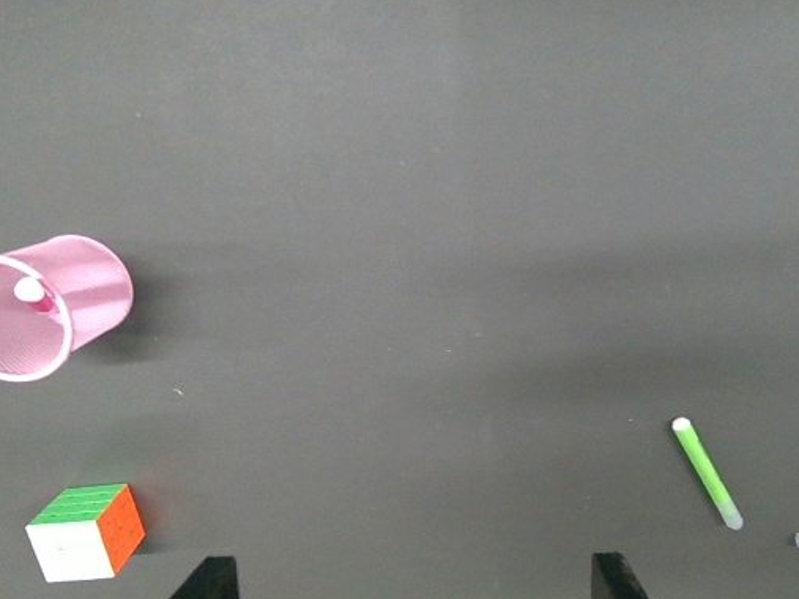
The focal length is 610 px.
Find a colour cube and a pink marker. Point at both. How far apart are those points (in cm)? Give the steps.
Colour cube: pixel (87, 532), depth ≈ 51.7 cm
Pink marker: pixel (32, 293), depth ≈ 39.5 cm
Offset in the image plane ≈ 19.3 cm
Depth offset = 51.7 − 39.5 = 12.2 cm
Straight-line distance = √(offset in the image plane² + depth offset²) = √(19.3² + 12.2²) = 22.8 cm
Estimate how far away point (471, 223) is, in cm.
48.5
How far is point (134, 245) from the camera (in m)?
0.487
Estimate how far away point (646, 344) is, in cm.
52.4
